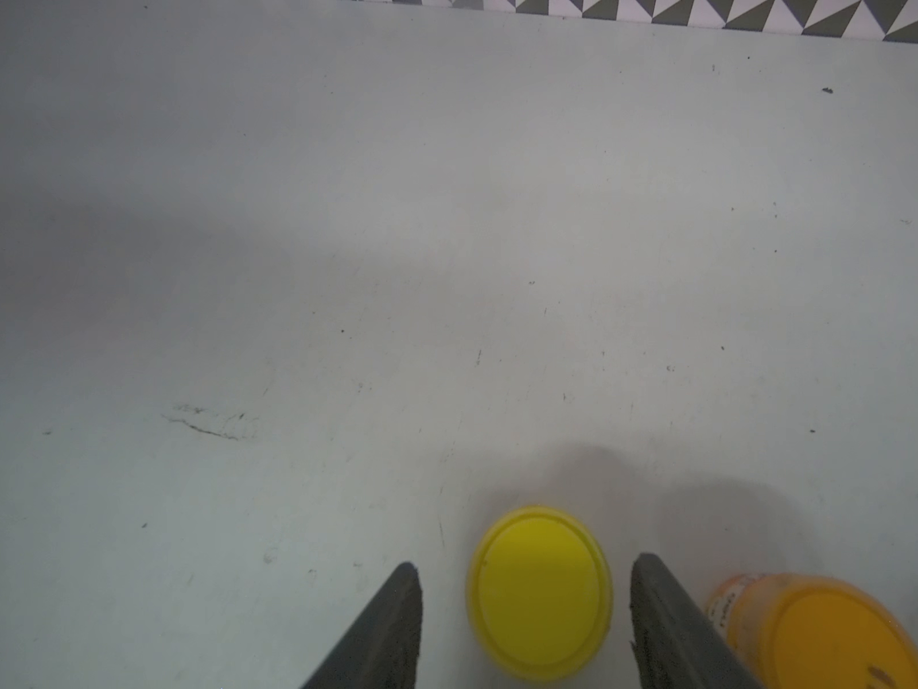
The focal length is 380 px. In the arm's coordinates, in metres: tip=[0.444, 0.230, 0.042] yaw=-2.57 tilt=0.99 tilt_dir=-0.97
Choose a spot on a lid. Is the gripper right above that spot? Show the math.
Lid: pixel (540, 589)
Where the gripper would land: (520, 581)
Error right in the image ≈ 0.005 m
Error up in the image ≈ -0.002 m
Image right, in the arm's axes = (cos(yaw), sin(yaw)) = (cos(-2.57), sin(-2.57)) = (-0.841, -0.541)
Image up, in the arm's axes = (-sin(yaw), cos(yaw)) = (0.541, -0.841)
Move = error right × image right + error up × image up = 0.005 × (-0.841, -0.541) + (-0.002) × (0.541, -0.841) = (-0.005, -0.001) m
New position = tip + move = (0.444, 0.230) + (-0.005, -0.001) = (0.439, 0.229) m
Distance to move = √((-0.005)² + (-0.001)²) = 0.005 m
Lined up (within 0.02 m)? 0.005 < 0.02, so yes
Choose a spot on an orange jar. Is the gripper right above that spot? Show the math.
Orange jar: pixel (818, 632)
Where the gripper would land: (520, 581)
Error right in the image ≈ 0.068 m
Error up in the image ≈ -0.009 m
Image right, in the arm's axes = (cos(yaw), sin(yaw)) = (cos(-2.57), sin(-2.57)) = (-0.841, -0.541)
Image up, in the arm's axes = (-sin(yaw), cos(yaw)) = (0.541, -0.841)
Move = error right × image right + error up × image up = 0.068 × (-0.841, -0.541) + (-0.009) × (0.541, -0.841) = (-0.062, -0.029) m
New position = tip + move = (0.444, 0.230) + (-0.062, -0.029) = (0.382, 0.201) m
Distance to move = √((-0.062)² + (-0.029)²) = 0.068 m
Lined up (within 0.02 m)? 0.068 ≥ 0.02, so no
